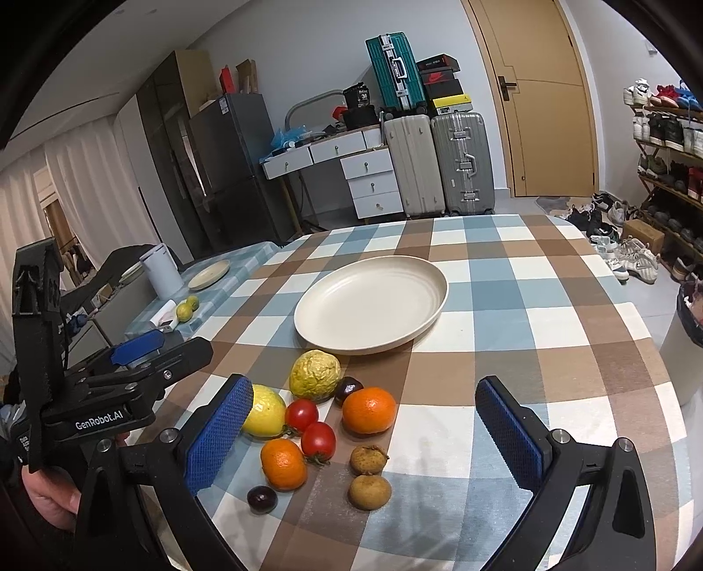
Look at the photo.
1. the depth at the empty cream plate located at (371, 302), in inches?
14.4
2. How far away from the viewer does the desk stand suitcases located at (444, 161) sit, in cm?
156.1
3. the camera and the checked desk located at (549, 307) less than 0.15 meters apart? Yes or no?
no
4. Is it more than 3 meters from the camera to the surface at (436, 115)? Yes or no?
no
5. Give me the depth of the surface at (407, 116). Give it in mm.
1436
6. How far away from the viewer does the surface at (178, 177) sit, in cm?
208.5
